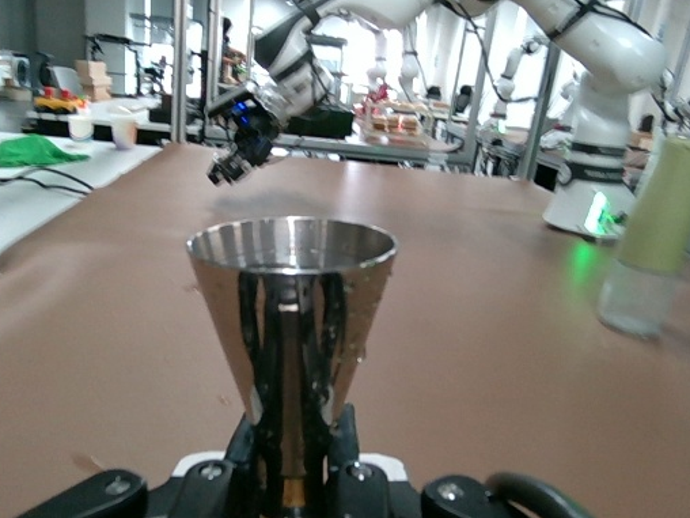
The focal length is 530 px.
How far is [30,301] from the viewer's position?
21.10 inches

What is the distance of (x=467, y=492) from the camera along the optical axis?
0.363 feet

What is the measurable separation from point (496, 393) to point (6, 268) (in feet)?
1.82

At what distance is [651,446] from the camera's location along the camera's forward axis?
0.44m

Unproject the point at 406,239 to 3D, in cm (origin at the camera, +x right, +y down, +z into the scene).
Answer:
(10.8, -3.4, 93.3)

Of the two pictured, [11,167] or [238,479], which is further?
[11,167]

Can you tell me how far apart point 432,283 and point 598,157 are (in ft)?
1.86

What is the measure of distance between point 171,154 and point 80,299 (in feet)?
3.27

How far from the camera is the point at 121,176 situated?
1.16 metres

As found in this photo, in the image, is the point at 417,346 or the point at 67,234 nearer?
the point at 417,346

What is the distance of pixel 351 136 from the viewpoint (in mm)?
2445

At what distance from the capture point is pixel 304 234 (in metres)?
0.14

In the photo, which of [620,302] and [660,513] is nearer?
[660,513]

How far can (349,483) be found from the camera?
116mm

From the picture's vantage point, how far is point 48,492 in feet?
1.02

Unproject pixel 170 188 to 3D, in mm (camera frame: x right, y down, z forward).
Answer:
(-368, -149, 1096)

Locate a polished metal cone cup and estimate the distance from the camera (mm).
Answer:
[289,316], 101 mm

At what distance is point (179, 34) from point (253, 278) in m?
1.68
